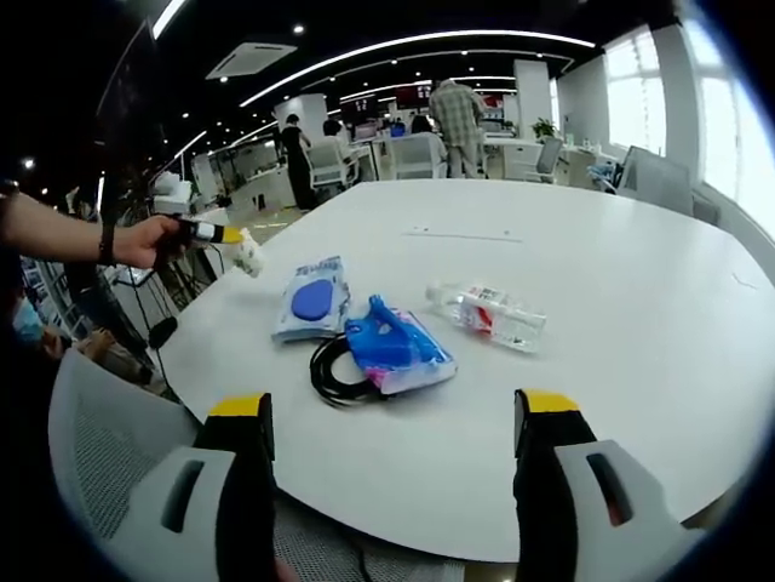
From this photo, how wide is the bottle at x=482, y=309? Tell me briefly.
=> Just about 5.6 centimeters.
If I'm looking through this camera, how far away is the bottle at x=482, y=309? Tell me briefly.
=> 29.7 centimeters, roughly.
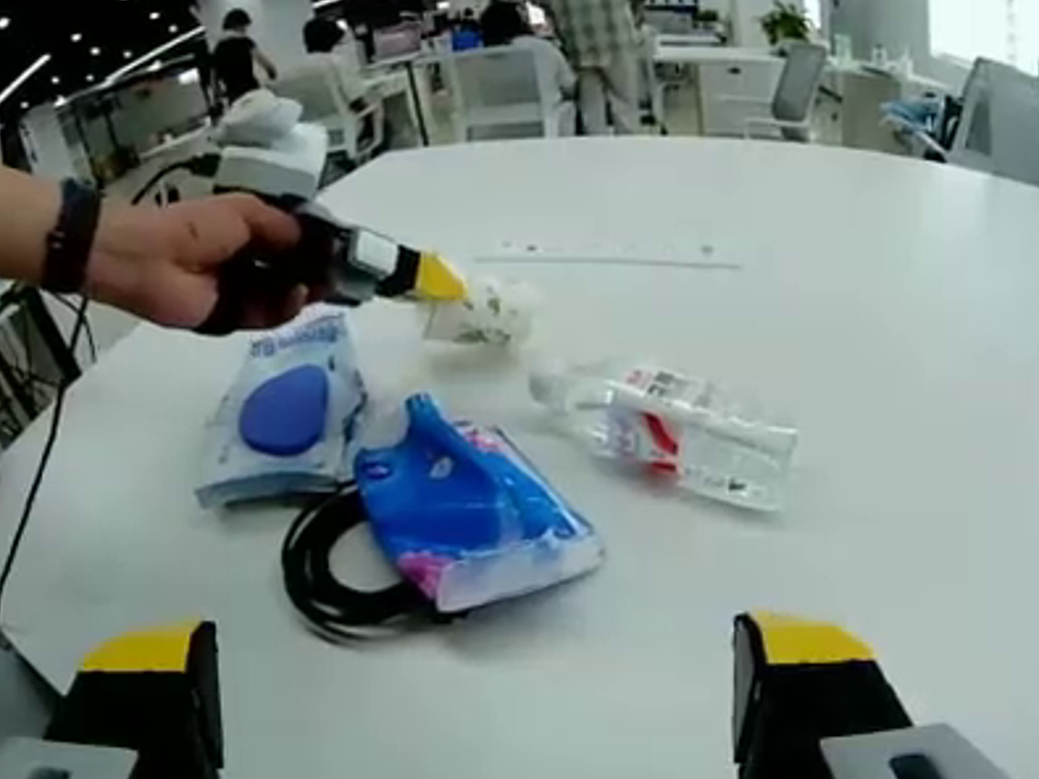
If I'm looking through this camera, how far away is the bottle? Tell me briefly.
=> 29.7 centimeters, roughly.
